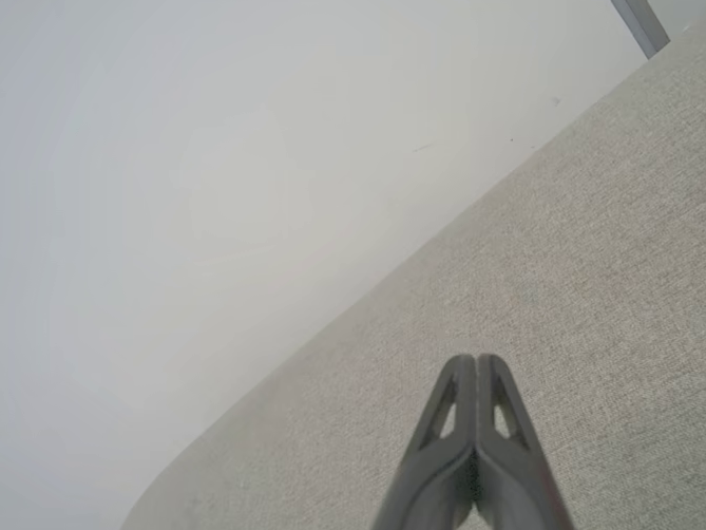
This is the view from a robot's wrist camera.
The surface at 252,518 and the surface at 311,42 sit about 446mm from each other.
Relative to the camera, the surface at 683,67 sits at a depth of 292mm.
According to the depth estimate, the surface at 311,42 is 560mm from the camera.
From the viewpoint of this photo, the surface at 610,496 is 161mm away.
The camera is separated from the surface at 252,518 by 361mm.
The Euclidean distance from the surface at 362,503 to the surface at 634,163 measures 234mm.
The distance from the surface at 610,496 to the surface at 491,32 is 486mm.
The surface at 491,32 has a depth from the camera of 522mm.
